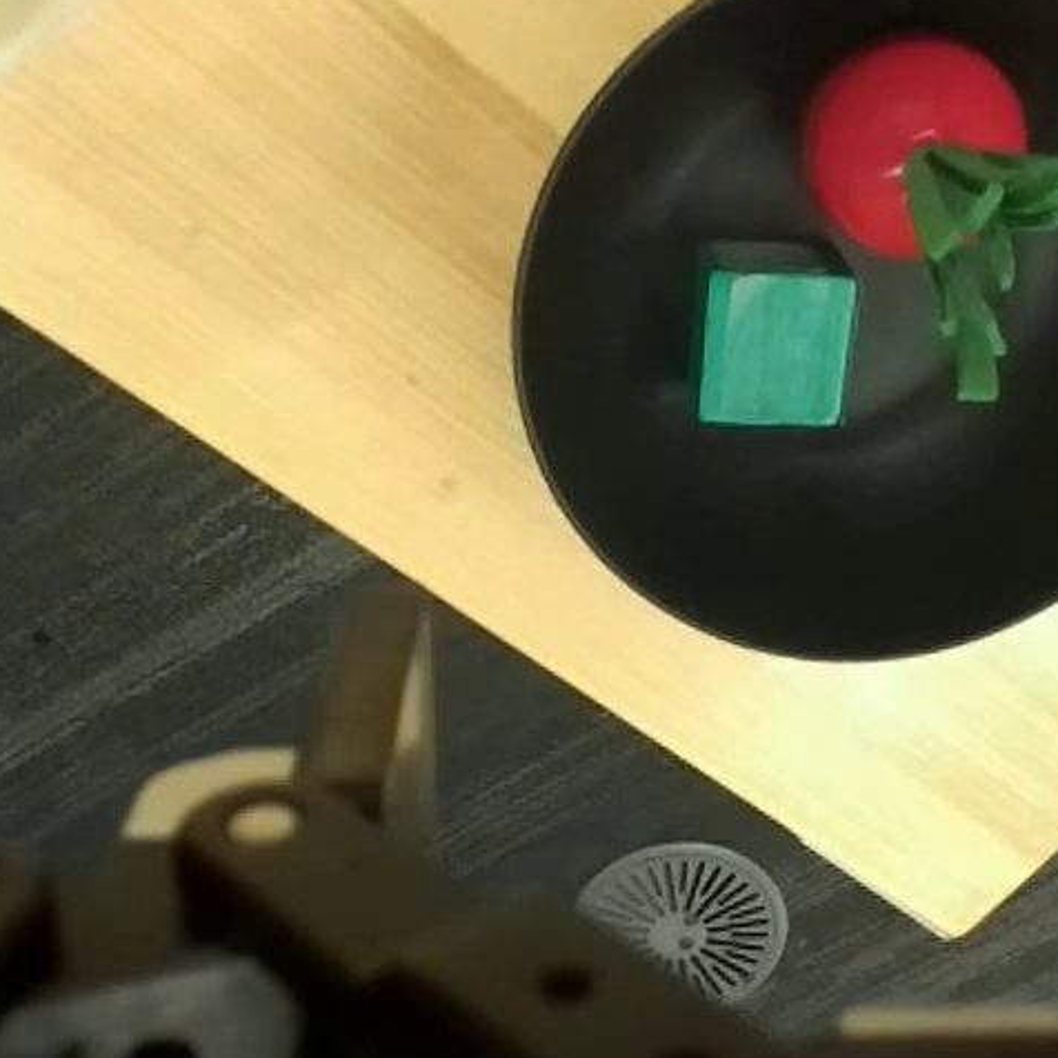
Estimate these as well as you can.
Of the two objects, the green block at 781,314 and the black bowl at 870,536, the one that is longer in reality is the black bowl.
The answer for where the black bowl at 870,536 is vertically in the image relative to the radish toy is down.
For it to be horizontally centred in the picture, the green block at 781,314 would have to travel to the left.
